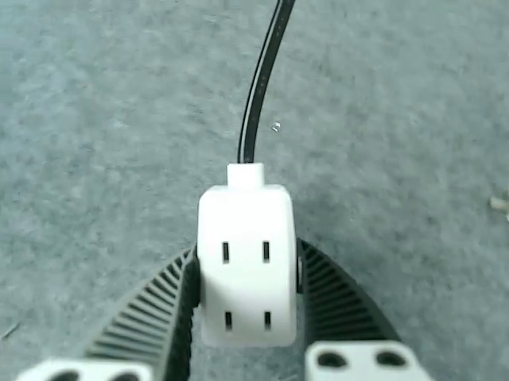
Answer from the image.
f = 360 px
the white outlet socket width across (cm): 3.0
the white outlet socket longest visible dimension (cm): 5.6
